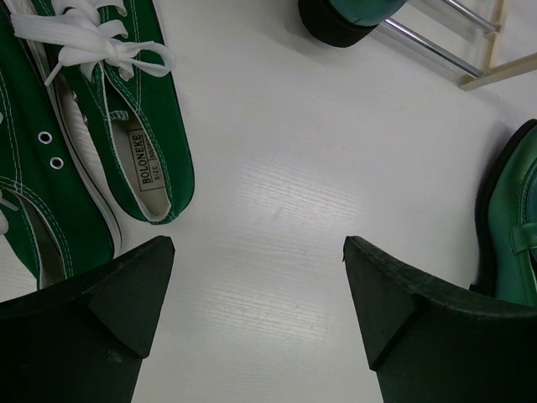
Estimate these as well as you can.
Question: Taking the chrome rod at pixel (394, 25) as zero, is the gripper's sideways error toward the camera's left or right?
Answer: left

Question: When the gripper slides sideways to push the chrome rod at pixel (394, 25), which side of the gripper leads, left or right, from the camera's view?
Answer: right

Question: Would nudging the green canvas sneaker at pixel (118, 77) a little to the right in the camera's view make the gap between the green canvas sneaker at pixel (118, 77) and the gripper smaller or larger?
Answer: smaller

Question: Which way should the green canvas sneaker at pixel (118, 77) slide to get farther from the centre of the photo, left or right?
Answer: left

